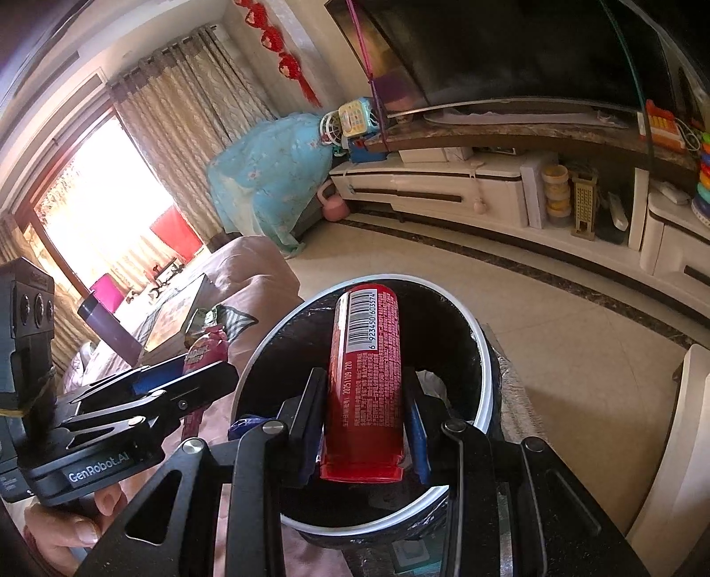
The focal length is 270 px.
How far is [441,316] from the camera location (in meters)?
0.195

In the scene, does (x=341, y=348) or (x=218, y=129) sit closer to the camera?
(x=341, y=348)

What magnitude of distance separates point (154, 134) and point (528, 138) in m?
2.530

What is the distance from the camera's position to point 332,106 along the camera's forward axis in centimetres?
135.8

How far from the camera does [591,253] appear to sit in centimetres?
58.7

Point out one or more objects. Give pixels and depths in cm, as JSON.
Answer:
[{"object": "pink packet", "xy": [202, 346], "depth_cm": 15.8}, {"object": "barcode", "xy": [362, 321], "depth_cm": 11.9}]

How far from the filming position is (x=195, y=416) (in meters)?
0.120

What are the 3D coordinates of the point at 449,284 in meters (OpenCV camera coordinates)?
(0.301, -0.072, 0.901)

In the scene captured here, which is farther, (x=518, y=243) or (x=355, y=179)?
(x=355, y=179)

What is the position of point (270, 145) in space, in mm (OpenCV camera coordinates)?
(-578, -1028, 1481)

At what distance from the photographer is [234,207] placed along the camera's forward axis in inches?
68.58

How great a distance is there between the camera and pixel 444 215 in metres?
1.025

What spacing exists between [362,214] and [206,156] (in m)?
1.540

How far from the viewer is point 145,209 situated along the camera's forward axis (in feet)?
8.147

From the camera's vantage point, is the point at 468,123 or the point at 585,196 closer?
the point at 585,196

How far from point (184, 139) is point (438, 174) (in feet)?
6.957

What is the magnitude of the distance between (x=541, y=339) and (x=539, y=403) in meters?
0.182

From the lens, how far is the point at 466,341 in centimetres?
16.7
